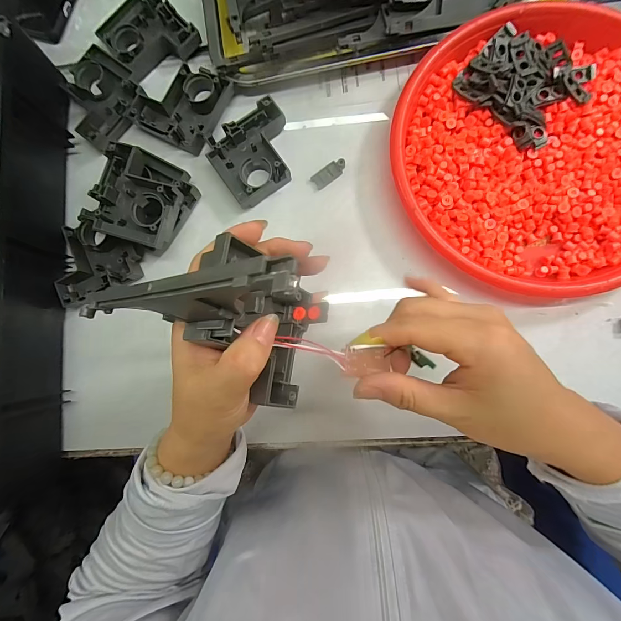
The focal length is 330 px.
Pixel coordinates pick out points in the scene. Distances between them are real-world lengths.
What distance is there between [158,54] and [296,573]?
46.5 centimetres

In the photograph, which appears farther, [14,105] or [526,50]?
[526,50]

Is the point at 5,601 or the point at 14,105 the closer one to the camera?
the point at 14,105

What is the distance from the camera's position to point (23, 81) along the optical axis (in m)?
0.272

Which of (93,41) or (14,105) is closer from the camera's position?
(14,105)

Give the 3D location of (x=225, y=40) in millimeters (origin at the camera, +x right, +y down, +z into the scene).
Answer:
(-85, -268, 324)

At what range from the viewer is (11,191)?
253mm

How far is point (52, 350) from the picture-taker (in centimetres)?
30.0

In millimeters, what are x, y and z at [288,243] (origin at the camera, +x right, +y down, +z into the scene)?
(-13, -38, 189)

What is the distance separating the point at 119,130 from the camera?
0.325 m

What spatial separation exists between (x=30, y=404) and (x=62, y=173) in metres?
0.227

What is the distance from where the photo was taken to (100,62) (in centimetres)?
33.0

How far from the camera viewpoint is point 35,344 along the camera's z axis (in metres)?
0.277

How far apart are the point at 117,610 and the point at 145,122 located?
412 millimetres

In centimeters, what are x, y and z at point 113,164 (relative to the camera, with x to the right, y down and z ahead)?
(-18.3, -13.5, 29.9)

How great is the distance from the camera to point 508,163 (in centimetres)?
29.4

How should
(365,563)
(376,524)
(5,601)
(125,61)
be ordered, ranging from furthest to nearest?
(5,601) > (125,61) > (376,524) > (365,563)

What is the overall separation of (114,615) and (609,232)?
1.569 feet

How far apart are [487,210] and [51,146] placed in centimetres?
40.7

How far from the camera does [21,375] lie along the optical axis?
258mm

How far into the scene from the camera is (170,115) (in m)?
0.330

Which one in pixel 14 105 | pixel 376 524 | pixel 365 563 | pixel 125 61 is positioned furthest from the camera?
pixel 125 61

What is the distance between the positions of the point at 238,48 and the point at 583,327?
0.420m
